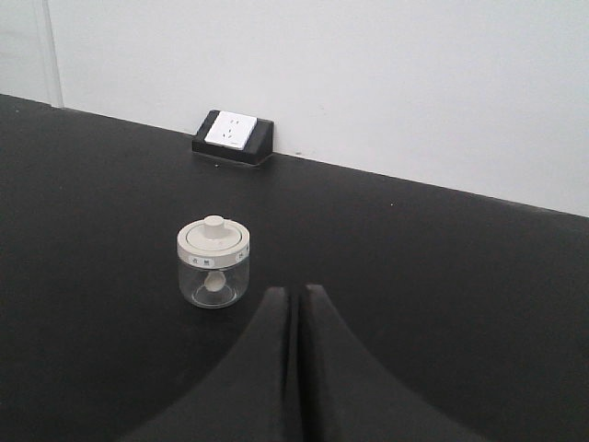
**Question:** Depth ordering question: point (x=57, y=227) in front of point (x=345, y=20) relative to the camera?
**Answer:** Yes.

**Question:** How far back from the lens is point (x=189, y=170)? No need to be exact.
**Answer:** 33 in.

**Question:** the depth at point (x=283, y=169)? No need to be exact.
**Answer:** 35 in.

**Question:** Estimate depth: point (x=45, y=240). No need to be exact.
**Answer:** 24 in.

